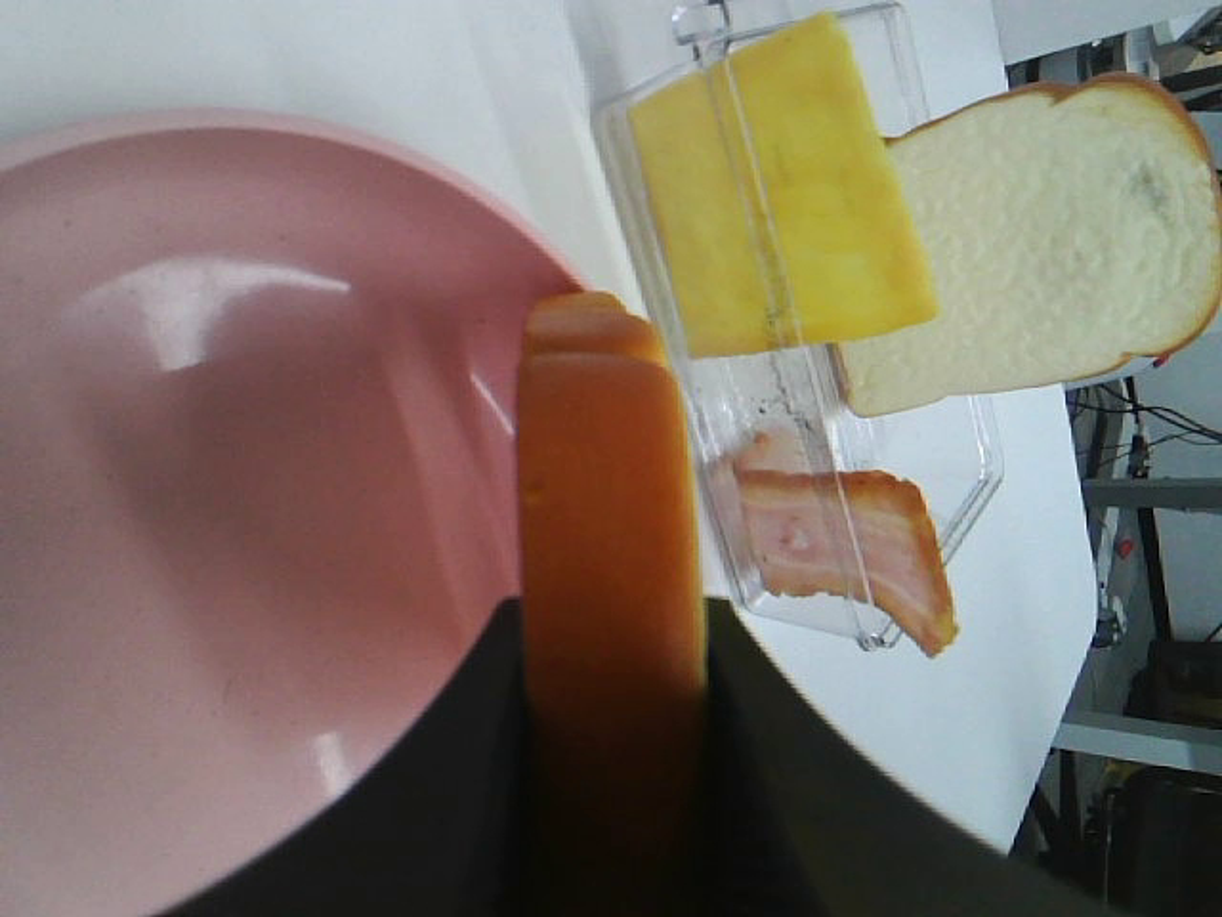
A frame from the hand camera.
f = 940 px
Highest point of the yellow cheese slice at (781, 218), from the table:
86 mm
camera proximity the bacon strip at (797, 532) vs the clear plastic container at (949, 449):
the bacon strip
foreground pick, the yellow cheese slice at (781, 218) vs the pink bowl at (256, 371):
the pink bowl
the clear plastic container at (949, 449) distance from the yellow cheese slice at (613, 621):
327 mm
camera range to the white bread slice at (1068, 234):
318 mm
